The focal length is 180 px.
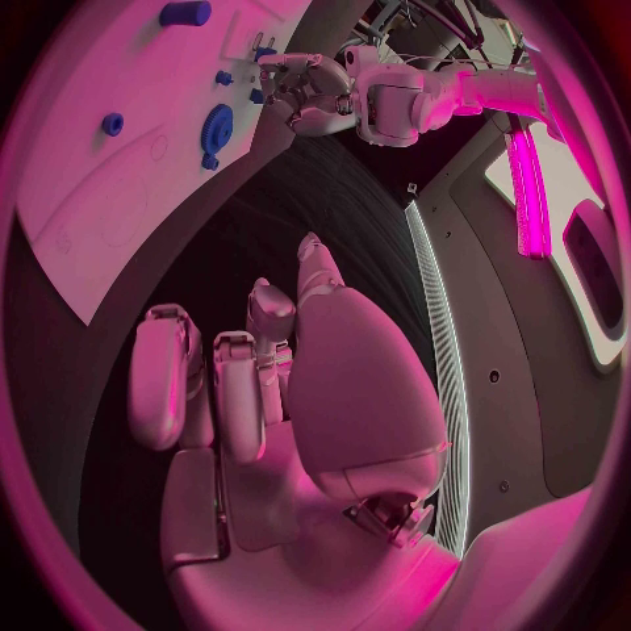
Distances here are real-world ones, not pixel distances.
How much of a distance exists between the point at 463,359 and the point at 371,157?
236.5 centimetres

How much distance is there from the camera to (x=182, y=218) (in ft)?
0.796

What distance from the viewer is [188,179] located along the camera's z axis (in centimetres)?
19.0

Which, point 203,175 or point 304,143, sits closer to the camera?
point 203,175

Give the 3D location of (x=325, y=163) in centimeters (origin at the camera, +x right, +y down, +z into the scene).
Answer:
(14.7, -117.7, 147.5)

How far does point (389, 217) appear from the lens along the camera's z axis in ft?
6.054

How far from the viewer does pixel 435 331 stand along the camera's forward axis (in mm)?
1395

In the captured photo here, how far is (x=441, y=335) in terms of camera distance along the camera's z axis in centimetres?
134.0

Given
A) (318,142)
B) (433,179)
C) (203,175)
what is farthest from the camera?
(433,179)

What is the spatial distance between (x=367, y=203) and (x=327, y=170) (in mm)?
488

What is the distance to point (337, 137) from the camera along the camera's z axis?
1994 millimetres

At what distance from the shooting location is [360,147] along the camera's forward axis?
2037 mm

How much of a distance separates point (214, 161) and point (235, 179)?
19.7cm

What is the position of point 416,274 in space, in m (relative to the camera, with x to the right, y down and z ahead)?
(1.134, -0.356, 1.683)

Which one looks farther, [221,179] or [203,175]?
[221,179]

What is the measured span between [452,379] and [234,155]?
1674 millimetres

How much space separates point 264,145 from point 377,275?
3.475ft

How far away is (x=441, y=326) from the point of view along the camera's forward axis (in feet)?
4.482

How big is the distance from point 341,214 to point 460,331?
50.73 inches

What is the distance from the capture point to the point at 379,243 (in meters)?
1.435

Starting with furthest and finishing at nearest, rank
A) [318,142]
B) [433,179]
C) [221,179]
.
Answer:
1. [433,179]
2. [318,142]
3. [221,179]

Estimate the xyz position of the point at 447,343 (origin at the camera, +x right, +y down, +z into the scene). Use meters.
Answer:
(1.192, 0.196, 1.260)
